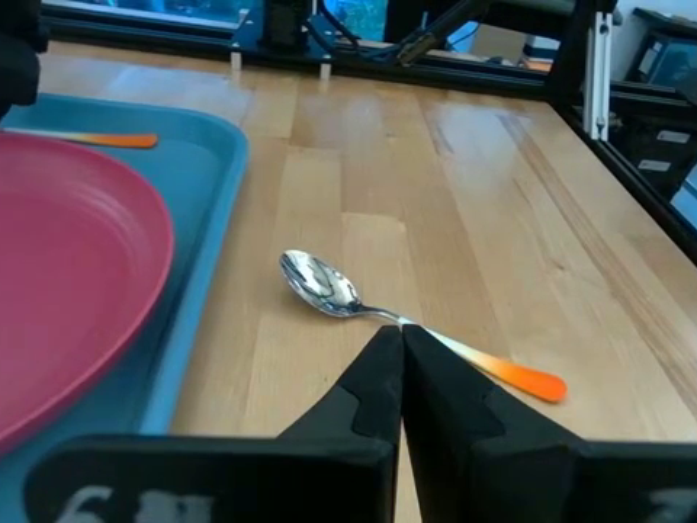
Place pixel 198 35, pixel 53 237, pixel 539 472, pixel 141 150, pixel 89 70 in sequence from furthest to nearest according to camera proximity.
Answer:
pixel 198 35, pixel 89 70, pixel 141 150, pixel 53 237, pixel 539 472

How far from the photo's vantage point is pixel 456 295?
298mm

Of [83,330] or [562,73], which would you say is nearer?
[83,330]

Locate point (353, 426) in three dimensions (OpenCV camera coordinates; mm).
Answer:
(1, 21, 61)

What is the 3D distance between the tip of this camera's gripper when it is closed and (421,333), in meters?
0.01

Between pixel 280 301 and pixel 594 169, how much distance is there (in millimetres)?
367

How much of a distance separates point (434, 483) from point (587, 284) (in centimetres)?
29.3

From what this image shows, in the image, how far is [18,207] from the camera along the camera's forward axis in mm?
288

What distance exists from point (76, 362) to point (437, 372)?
0.640 feet

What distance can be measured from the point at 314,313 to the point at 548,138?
0.38m

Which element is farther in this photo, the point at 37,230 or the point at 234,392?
the point at 37,230

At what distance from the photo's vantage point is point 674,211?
415 mm

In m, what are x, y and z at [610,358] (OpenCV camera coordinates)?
(0.155, 0.057, 0.274)

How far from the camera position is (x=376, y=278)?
0.30 metres

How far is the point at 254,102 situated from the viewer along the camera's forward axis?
0.49 metres

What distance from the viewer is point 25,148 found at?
300 millimetres

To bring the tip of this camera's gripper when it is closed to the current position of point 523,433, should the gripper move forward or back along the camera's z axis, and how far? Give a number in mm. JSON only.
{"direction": "back", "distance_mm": 50}

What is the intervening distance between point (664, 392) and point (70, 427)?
30.1cm

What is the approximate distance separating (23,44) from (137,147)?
10.4cm

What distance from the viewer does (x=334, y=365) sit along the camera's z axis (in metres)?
0.24

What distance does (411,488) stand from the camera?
0.653ft

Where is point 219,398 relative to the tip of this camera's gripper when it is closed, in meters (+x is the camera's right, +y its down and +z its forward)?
(-0.072, 0.045, 0.112)

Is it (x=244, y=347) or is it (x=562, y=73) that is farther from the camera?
(x=562, y=73)

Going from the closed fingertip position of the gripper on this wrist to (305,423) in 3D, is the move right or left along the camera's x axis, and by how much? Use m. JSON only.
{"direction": "left", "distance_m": 0.017}

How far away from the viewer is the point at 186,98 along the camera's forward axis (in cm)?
48.0

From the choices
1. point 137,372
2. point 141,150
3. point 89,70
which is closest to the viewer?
point 137,372

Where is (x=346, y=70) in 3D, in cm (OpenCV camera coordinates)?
(-0.2, -23.7, 58.6)
